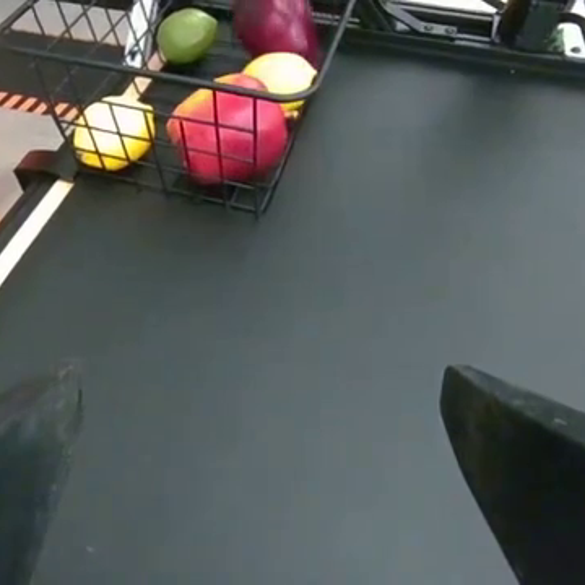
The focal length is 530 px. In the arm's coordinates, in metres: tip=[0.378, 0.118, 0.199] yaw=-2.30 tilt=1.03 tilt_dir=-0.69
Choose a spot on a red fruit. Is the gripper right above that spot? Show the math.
Red fruit: pixel (225, 127)
Spot straight below the gripper: (267, 577)
Offset right in the picture ~ -0.015 m
Offset up in the picture ~ 0.257 m
Picture right, in the arm's axes = (cos(yaw), sin(yaw)) = (cos(-2.30), sin(-2.30)) = (-0.666, -0.746)
Picture up, in the arm's axes = (-sin(yaw), cos(yaw)) = (0.746, -0.666)
Move = offset right * picture right + offset up * picture up = -0.015 * (-0.666, -0.746) + 0.257 * (0.746, -0.666) = (0.202, -0.160) m
Target = tip + move = (0.378, 0.118) + (0.202, -0.160) = (0.580, -0.042) m
Length of the move = sqrt(0.202**2 + (-0.160)**2) = 0.258 m
Lined up (within 0.02 m)? 0.258 >= 0.02, so no
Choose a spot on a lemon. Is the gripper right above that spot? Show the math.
Lemon: pixel (112, 137)
Spot straight below the gripper: (267, 577)
Offset right in the picture ~ -0.107 m
Offset up in the picture ~ 0.306 m
Picture right, in the arm's axes = (cos(yaw), sin(yaw)) = (cos(-2.30), sin(-2.30)) = (-0.666, -0.746)
Picture up, in the arm's axes = (-sin(yaw), cos(yaw)) = (0.746, -0.666)
Move = offset right * picture right + offset up * picture up = -0.107 * (-0.666, -0.746) + 0.306 * (0.746, -0.666) = (0.300, -0.124) m
Target = tip + move = (0.378, 0.118) + (0.300, -0.124) = (0.678, -0.006) m
Length of the move = sqrt(0.300**2 + (-0.124)**2) = 0.325 m
Lined up (within 0.02 m)? 0.325 >= 0.02, so no
